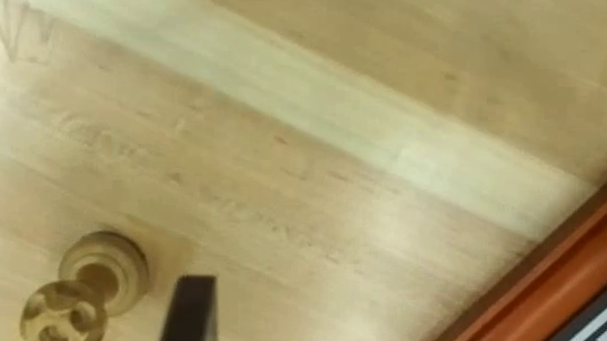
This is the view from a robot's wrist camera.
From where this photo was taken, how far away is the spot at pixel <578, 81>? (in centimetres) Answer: 27.1 cm
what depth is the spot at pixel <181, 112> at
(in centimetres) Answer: 28.0 cm
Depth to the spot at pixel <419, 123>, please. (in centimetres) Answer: 27.6 cm
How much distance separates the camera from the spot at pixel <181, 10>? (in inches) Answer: 10.7 in
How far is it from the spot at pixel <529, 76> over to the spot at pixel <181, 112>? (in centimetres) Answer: 11.7 cm
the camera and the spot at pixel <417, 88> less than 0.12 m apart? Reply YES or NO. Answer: NO
